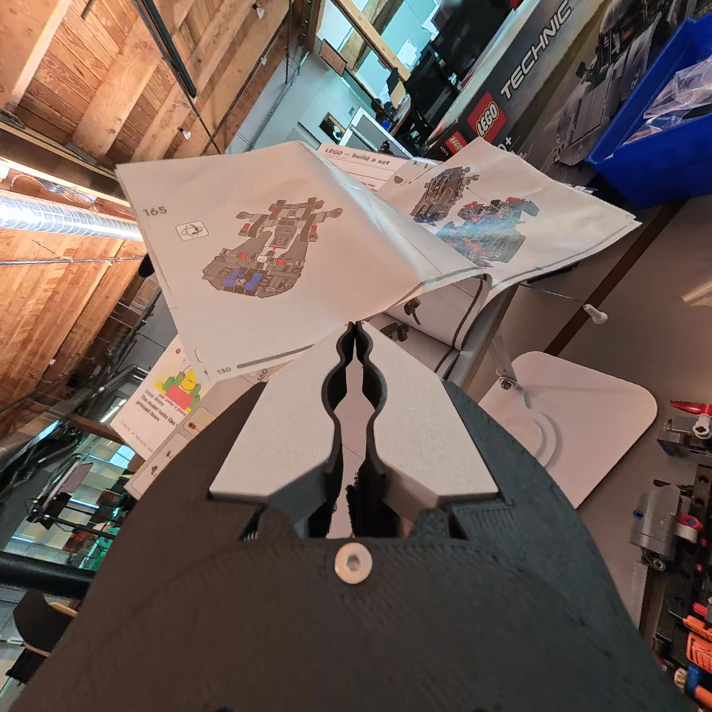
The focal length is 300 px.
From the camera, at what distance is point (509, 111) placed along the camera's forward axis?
34.3 centimetres

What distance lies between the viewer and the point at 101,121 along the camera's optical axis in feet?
10.641

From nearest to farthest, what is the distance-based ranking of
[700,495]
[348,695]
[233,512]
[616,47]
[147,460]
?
[348,695] → [233,512] → [700,495] → [147,460] → [616,47]

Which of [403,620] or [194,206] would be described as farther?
[194,206]

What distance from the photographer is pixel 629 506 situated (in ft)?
0.818

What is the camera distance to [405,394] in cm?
9.0

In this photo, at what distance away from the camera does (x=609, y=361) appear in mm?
323

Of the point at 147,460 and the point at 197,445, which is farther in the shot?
the point at 147,460

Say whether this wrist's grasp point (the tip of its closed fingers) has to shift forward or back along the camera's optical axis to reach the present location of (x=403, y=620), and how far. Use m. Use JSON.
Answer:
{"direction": "back", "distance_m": 0.109}

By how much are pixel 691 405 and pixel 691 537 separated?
0.087 m

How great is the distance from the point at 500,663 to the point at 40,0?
12.860 ft

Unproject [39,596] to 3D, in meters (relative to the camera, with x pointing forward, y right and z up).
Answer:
(1.993, -2.109, -1.607)

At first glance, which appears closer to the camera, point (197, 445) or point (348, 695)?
point (348, 695)

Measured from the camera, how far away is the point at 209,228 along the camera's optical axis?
20.0 cm

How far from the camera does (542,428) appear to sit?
1.088 feet

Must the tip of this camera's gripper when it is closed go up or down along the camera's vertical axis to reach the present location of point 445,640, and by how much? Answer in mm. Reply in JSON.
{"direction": "down", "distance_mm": 55}

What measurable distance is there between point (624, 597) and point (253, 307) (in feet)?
1.109

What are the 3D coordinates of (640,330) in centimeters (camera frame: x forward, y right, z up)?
(31.4, 30.0, 2.6)

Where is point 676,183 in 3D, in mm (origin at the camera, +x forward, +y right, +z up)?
(342, 367, 198)

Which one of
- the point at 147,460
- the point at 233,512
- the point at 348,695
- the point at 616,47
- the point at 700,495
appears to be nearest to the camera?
the point at 348,695

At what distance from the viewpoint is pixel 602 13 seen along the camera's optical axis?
0.342 m

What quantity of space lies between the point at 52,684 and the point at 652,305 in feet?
1.525

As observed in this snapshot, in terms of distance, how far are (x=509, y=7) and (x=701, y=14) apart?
3.145 m

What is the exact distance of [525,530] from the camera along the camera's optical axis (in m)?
0.057

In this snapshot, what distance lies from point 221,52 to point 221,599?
6.397m

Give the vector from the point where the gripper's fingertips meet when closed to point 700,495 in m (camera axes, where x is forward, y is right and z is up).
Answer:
(0.053, 0.236, -0.111)

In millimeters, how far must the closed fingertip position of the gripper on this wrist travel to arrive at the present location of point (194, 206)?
155
